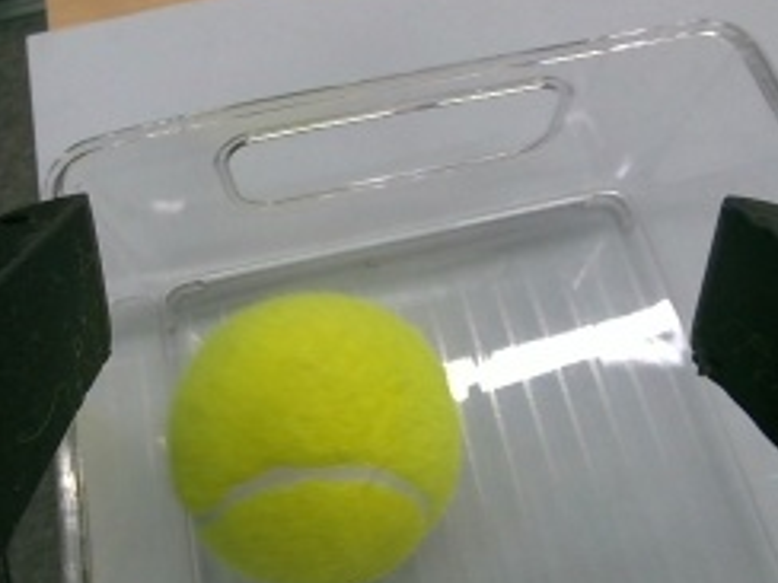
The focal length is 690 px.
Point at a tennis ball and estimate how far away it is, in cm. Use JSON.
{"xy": [317, 441], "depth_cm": 13.9}
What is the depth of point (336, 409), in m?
0.14
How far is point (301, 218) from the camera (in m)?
0.21
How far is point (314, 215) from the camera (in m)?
0.22
